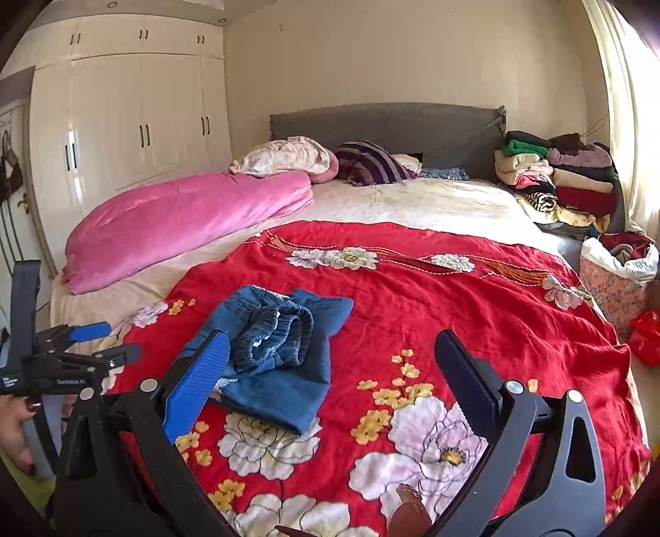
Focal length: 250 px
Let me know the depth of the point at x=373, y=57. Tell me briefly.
1.74 meters from the camera.

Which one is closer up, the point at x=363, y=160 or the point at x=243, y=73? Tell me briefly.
Pretty sure it's the point at x=363, y=160.

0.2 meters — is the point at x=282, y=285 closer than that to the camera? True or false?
false

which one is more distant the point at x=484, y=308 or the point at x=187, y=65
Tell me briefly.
The point at x=187, y=65, I'd say.

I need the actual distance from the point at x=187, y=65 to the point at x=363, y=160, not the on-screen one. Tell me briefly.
About 2.35 meters apart.

